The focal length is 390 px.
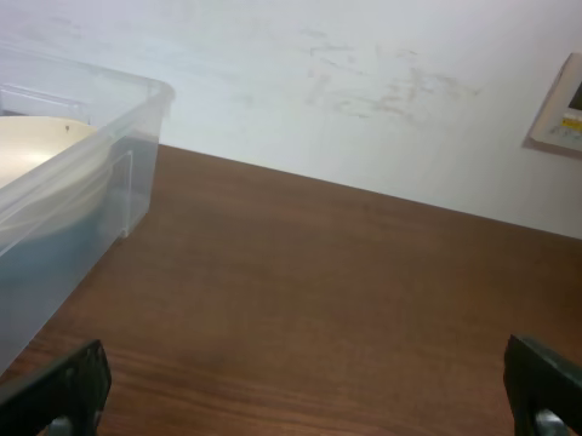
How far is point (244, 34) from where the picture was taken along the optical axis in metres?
0.540

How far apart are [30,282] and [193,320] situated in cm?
12.0

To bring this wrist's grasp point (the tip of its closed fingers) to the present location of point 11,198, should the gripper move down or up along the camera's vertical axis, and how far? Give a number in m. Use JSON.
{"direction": "up", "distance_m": 0.045}

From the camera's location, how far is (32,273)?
0.826ft

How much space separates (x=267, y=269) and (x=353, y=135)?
29.1 centimetres

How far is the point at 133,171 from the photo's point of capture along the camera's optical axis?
35.9cm

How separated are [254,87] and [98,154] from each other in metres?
0.335

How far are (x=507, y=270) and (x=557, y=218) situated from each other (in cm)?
21.6

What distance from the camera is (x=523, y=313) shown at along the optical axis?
0.434m

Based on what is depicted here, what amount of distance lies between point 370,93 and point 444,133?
0.129 m

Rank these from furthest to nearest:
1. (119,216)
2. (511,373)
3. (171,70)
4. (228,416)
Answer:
(171,70) → (119,216) → (228,416) → (511,373)

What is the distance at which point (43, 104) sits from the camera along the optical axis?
16.35 inches

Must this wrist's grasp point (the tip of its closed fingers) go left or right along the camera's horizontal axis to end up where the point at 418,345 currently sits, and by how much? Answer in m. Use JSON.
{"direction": "right", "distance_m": 0.115}

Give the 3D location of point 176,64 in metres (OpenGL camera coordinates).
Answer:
(-0.163, 0.220, -0.563)

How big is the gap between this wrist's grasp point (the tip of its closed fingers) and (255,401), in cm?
20.1

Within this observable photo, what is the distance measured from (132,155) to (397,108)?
1.276 feet

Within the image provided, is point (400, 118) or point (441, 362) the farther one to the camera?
point (400, 118)

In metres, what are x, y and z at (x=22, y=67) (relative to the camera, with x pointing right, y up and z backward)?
(-0.274, 0.154, -0.402)

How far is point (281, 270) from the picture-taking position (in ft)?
1.333

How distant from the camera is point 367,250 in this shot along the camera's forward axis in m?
0.480

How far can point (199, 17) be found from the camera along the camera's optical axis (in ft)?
1.745

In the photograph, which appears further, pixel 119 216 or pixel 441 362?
pixel 119 216

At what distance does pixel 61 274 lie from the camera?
0.960 ft

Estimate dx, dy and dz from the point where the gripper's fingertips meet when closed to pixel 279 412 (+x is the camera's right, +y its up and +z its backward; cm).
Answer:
(-0.9, -9.9, -17.5)

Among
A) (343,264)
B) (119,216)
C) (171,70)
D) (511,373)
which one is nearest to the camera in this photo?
(511,373)

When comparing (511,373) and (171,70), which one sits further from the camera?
(171,70)

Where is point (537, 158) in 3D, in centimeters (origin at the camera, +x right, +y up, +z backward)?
(38.2, 9.3, -59.7)
